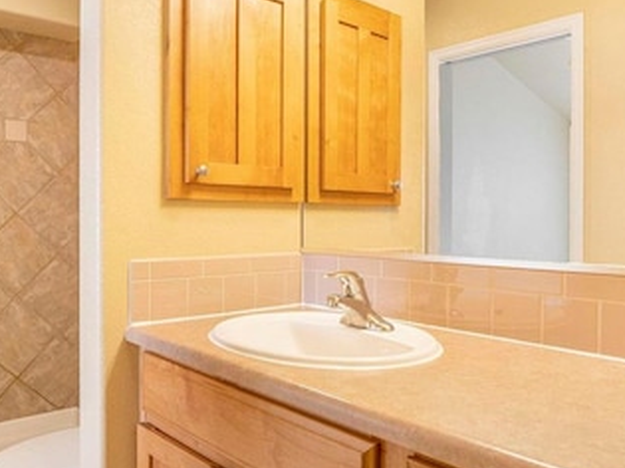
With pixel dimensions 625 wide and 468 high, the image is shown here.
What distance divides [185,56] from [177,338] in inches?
27.6

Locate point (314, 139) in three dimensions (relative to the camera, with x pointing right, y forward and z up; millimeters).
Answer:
(-1, 1662, 277)

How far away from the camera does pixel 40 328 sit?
266 centimetres

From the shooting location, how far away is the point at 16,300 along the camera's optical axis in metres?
2.58

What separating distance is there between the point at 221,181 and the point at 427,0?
69cm

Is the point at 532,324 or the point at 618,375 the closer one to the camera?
the point at 618,375

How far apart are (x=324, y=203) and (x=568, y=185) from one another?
69 cm

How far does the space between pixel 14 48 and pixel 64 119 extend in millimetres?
384

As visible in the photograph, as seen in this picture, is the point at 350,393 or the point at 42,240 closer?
the point at 350,393

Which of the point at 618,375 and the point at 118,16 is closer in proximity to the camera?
the point at 618,375

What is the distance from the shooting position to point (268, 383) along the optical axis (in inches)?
35.0

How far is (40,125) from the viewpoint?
8.76ft

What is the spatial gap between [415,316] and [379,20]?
2.70ft

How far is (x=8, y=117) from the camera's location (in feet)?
8.41

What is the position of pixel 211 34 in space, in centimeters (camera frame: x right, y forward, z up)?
(-26, 142, 51)

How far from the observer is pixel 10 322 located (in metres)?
2.56

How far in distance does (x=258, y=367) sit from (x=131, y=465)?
1.98 ft

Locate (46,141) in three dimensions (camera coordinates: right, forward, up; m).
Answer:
(-1.34, 2.69, 0.46)

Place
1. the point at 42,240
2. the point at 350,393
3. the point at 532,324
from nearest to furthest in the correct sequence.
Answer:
1. the point at 350,393
2. the point at 532,324
3. the point at 42,240

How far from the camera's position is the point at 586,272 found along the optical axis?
3.62ft

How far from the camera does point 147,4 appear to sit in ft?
4.38

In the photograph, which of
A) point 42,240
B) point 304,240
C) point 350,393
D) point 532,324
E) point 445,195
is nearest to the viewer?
point 350,393

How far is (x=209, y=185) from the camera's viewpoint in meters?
1.43
